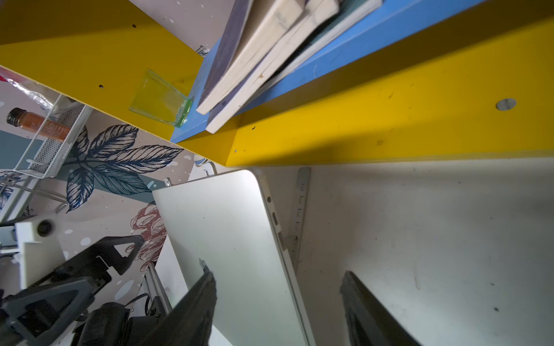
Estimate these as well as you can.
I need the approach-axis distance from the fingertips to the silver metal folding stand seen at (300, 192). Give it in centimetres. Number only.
17.6
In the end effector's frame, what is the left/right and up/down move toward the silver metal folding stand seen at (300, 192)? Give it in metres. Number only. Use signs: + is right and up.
+0.031, -0.063
